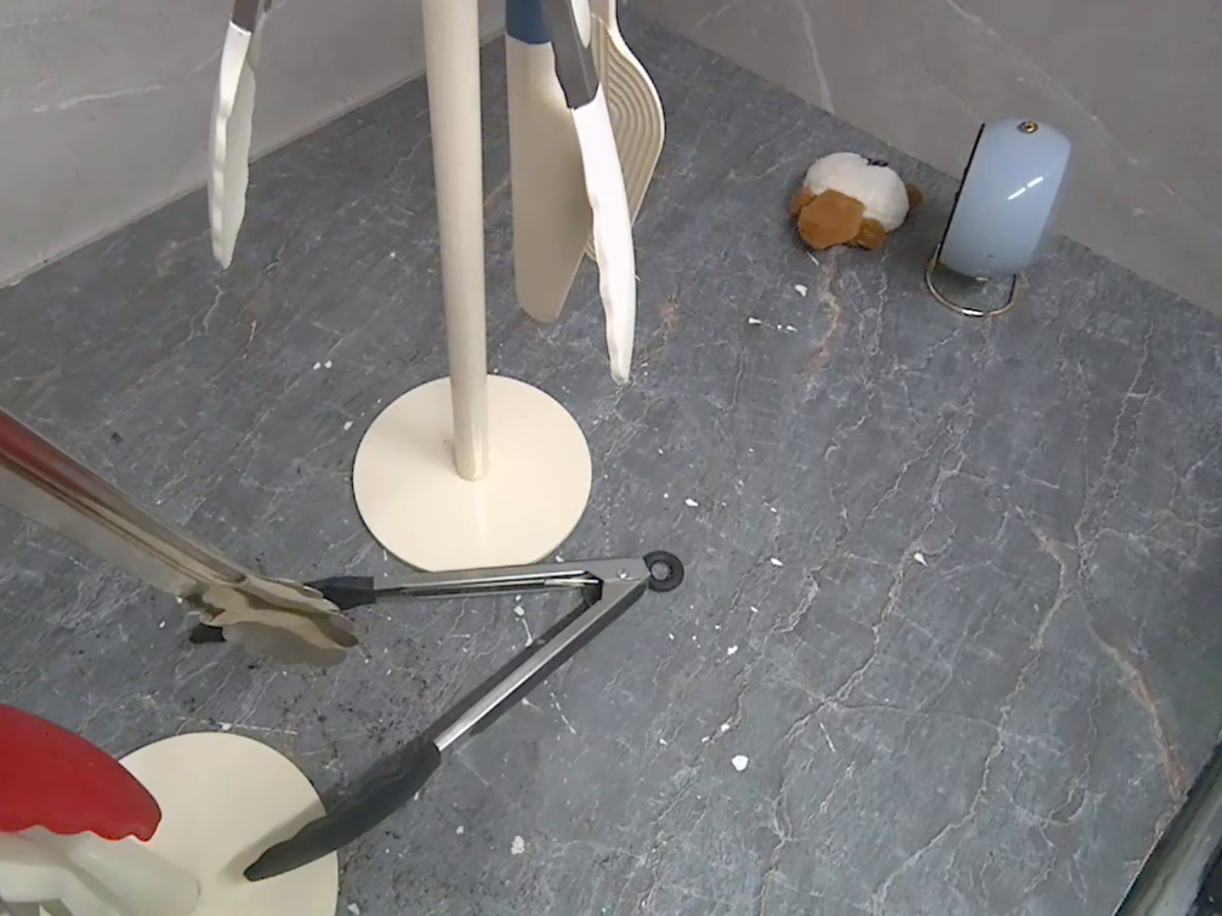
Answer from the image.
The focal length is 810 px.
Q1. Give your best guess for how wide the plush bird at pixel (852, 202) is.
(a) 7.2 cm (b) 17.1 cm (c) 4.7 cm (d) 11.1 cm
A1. a

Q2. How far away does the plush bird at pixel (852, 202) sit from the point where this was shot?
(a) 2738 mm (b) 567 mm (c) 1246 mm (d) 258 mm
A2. b

